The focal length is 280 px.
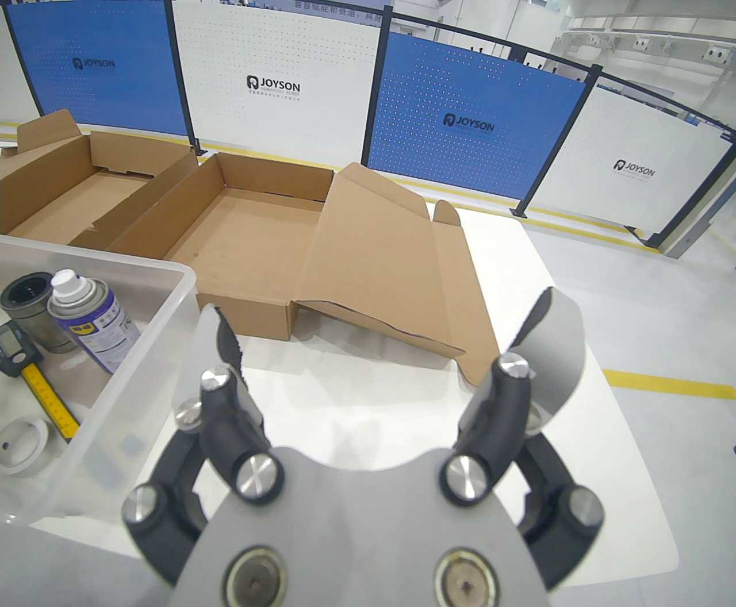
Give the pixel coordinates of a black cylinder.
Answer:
(29,304)

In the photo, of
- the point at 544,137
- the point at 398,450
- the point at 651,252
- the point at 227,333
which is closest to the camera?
the point at 227,333

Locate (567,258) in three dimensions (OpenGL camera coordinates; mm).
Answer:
(1549, 259, -2065)

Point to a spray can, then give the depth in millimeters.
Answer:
(95, 323), 207 millimeters

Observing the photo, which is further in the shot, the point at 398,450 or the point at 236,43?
the point at 236,43

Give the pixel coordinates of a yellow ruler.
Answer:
(50, 399)

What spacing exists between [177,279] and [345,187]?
30.7 cm

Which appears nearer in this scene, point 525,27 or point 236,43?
point 236,43

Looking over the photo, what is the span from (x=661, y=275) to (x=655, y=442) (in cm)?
174.0

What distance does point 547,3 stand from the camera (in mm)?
2306

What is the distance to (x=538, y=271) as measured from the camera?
493mm

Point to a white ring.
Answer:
(19, 444)

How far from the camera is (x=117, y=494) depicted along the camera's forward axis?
0.603 feet

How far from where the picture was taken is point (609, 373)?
136.4 centimetres

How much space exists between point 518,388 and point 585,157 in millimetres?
2878

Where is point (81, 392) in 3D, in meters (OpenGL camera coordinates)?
(-0.272, -0.095, -0.242)

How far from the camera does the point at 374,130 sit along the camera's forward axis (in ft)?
7.099

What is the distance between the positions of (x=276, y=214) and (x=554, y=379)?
48.0cm

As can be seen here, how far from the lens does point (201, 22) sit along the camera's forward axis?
1720mm

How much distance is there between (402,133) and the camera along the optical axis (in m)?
2.166

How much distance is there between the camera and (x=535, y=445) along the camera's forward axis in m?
0.078
